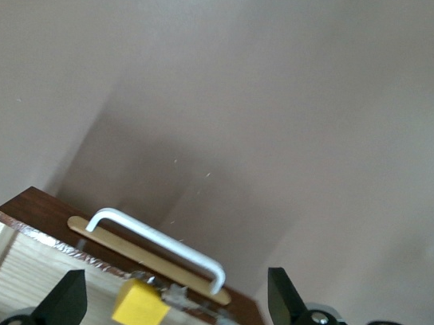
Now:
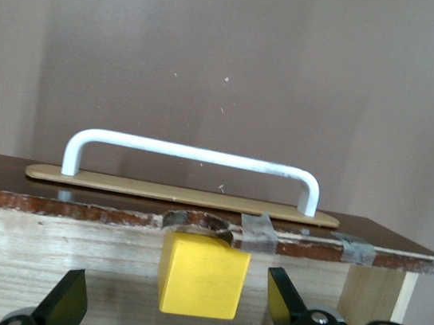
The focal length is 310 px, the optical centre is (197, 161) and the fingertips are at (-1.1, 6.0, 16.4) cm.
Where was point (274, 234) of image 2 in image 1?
[183, 301]
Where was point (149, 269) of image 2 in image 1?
[113, 288]
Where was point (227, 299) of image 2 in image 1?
[149, 324]
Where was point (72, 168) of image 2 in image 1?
[92, 228]
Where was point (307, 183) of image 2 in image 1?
[216, 276]
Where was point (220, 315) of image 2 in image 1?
out of view
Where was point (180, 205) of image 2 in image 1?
[142, 267]
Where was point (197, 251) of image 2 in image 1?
[142, 294]
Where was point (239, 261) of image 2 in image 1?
[163, 306]
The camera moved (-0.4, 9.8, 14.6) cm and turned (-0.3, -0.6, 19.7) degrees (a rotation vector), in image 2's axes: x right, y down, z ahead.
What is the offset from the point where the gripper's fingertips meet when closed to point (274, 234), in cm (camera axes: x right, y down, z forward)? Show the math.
Same point in image 1: (183, 301)
Lens distortion: small
Without the rotation = (183, 301) rotated by (0.3, 0.6, -19.7) degrees = (234, 295)
Shift in y = 295 - 234 = 61 px
Pixels from centre = 295 - 161 = 134 px
Depth = (focal length · move down - pixels from centre · move ahead) / shift = (310 · 9.8 - 134 · 14.6) / 61 = (3038 - 1956.4) / 61 = 1081.6 / 61 = 17.7 cm
Right of the camera = (x - centre x) · depth / focal length = (274 - 197) · 17.7 / 310 = 4.4 cm
Down from the camera = (y - centre y) · depth / focal length = (234 - 161) · 17.7 / 310 = 4.2 cm
From the fingertips = (right, down, depth) - fingertips = (4.4, 4.2, 17.7) - (-1.1, 6.0, 16.4) = (5.5, -1.8, 1.3) cm
Is that point where the fingertips would close? no
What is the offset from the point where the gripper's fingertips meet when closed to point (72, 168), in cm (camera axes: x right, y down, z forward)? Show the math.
Same point in image 1: (92, 228)
Lens distortion: small
Without the rotation = (92, 228) rotated by (0.3, 0.6, -19.7) degrees = (124, 257)
Shift in y = 257 - 168 = 89 px
Pixels from centre = 257 - 161 = 96 px
Depth = (focal length · move down - pixels from centre · move ahead) / shift = (310 · 9.8 - 96 · 14.6) / 89 = (3038 - 1401.6) / 89 = 1636.4 / 89 = 18.4 cm
Right of the camera = (x - centre x) · depth / focal length = (72 - 197) · 18.4 / 310 = -7.4 cm
Down from the camera = (y - centre y) · depth / focal length = (168 - 161) · 18.4 / 310 = 0.4 cm
From the fingertips = (right, down, depth) - fingertips = (-7.4, 0.4, 18.4) - (-1.1, 6.0, 16.4) = (-6.3, -5.6, 2.0) cm
Is that point where the fingertips would close? no
